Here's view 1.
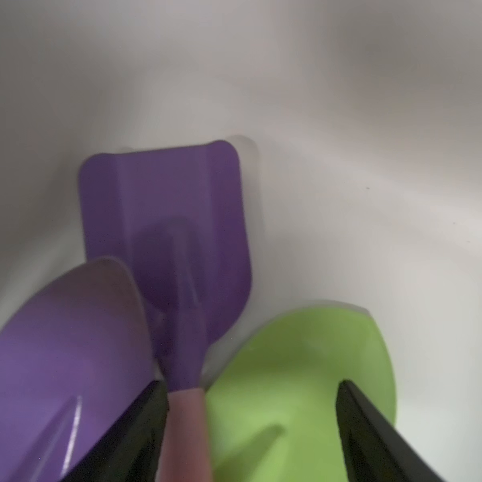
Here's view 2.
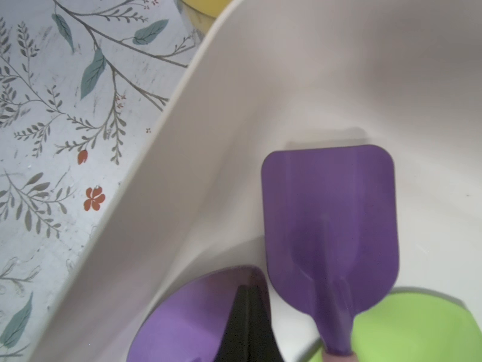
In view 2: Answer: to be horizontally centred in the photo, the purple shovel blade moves left.
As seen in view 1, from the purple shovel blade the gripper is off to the right.
